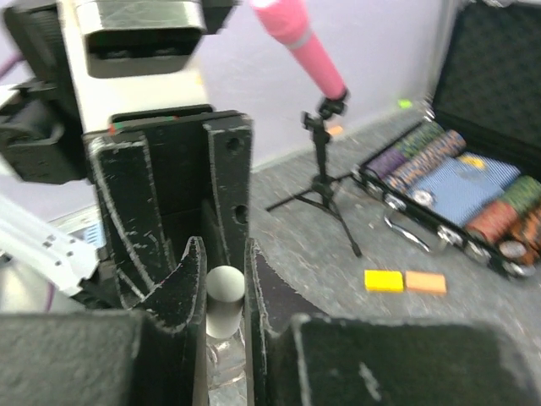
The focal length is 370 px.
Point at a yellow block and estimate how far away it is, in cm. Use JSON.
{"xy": [383, 281], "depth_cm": 52.9}
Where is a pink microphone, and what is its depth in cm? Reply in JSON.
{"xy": [293, 24], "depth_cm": 36.7}
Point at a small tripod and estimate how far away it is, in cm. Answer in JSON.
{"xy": [333, 107], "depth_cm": 50.7}
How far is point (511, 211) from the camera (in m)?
0.524
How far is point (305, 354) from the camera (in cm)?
3.9
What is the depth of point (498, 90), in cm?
59.6
